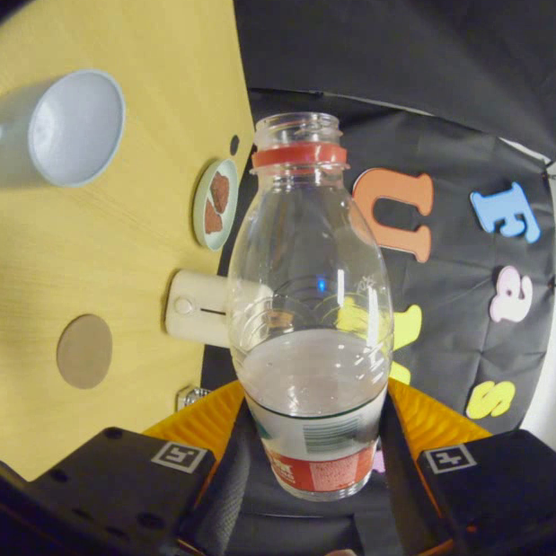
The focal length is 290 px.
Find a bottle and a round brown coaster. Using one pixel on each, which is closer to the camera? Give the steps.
Bottle: at (309, 306), depth ≈ 9.2 cm
Round brown coaster: at (84, 351), depth ≈ 26.2 cm
Comparison: 9.2 < 26.2
Answer: bottle
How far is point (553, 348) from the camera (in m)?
1.061
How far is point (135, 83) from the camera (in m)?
0.256
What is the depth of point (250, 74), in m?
0.822
